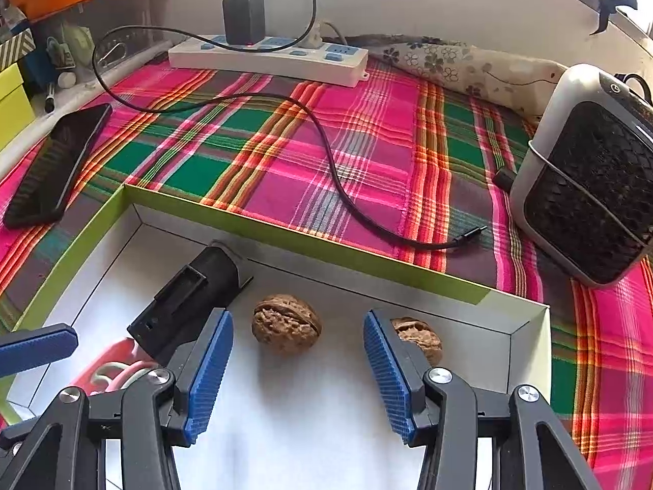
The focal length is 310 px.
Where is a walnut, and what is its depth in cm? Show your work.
Pixel: (285, 323)
Opposite edges: (255, 307), (316, 340)
Apparent size = √((316 − 255)² + (340 − 307)²) = 69 px
True size ≈ 3.0 cm
Distance from the camera = focal length × true size ÷ apparent size = 310 × 3.0 ÷ 69 = 13.5 cm
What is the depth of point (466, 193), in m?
0.209
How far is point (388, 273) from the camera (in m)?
0.137
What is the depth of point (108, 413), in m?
0.063
